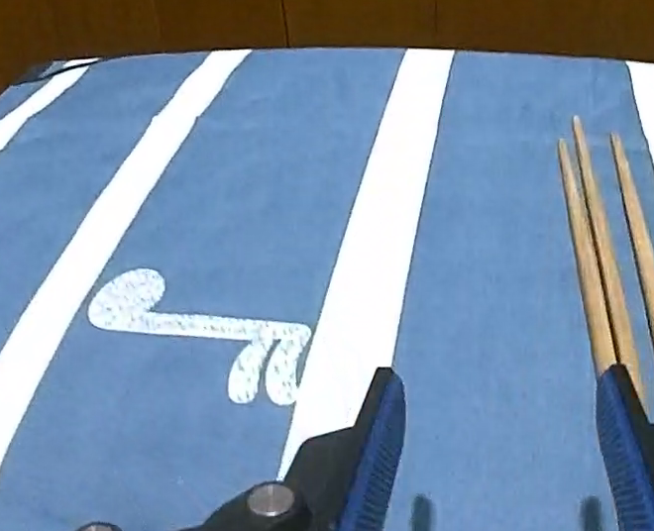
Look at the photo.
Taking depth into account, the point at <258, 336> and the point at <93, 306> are 7.6 cm apart.
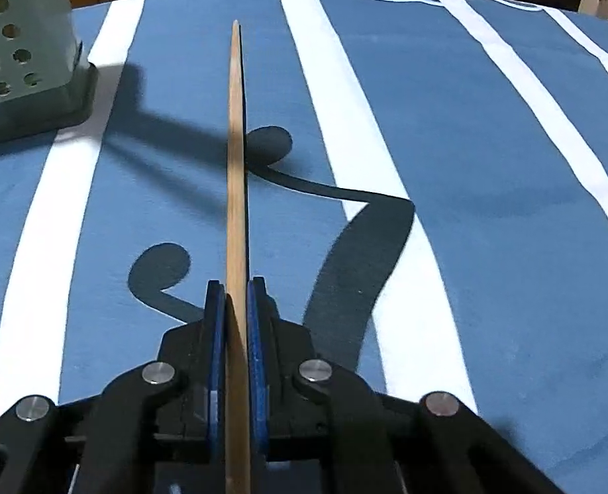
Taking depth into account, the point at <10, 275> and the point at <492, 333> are 18.0 cm apart.
